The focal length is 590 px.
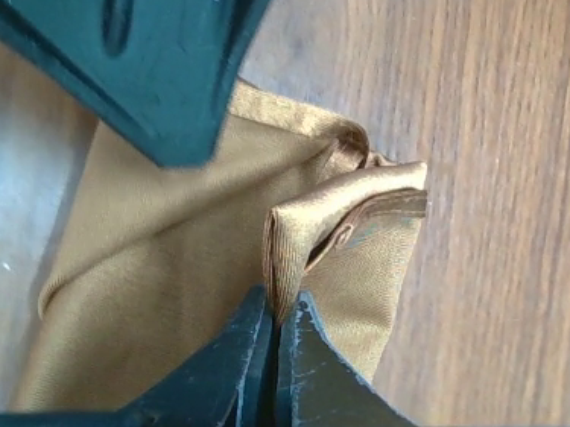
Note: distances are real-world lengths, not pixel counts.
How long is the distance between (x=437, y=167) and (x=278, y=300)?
3.78 inches

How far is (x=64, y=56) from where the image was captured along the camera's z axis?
9.8cm

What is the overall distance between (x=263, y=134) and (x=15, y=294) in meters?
0.077

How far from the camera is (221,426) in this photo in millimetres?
68

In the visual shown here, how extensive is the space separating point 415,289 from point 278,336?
0.093 metres

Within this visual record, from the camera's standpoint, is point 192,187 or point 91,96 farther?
point 192,187

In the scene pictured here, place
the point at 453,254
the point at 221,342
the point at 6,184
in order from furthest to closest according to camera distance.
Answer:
the point at 453,254, the point at 6,184, the point at 221,342

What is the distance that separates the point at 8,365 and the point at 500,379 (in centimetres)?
15.9

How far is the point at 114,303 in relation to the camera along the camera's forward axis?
0.157 metres

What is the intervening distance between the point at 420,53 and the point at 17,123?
127 millimetres

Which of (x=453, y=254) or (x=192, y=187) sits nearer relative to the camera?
(x=192, y=187)

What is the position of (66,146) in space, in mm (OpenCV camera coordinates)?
(-57, -17, 156)

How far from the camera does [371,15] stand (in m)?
0.193

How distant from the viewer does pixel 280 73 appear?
0.589ft

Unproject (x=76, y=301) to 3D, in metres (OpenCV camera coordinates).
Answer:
(-0.053, 0.022, 0.153)

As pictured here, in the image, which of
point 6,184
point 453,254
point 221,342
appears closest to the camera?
point 221,342

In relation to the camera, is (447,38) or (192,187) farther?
(447,38)

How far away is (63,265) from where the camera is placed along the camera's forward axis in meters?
0.152

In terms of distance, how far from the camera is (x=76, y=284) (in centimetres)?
15.3

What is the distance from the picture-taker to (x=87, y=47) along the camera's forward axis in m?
0.098

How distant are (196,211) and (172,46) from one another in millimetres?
66

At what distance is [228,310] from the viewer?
158 mm

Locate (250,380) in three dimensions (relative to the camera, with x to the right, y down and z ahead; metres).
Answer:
(-0.005, 0.025, 0.088)
